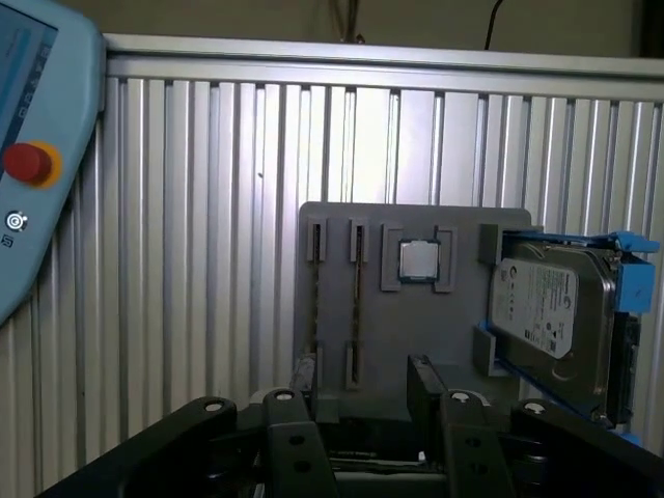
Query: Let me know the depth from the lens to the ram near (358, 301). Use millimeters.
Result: 362 mm
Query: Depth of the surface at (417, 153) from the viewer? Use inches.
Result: 14.3 in
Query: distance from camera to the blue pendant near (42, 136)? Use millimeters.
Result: 325 mm
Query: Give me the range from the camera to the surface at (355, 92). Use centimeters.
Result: 36.0 cm
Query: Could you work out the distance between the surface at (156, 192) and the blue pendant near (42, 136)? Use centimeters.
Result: 9.4 cm
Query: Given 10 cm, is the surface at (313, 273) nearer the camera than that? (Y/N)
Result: N
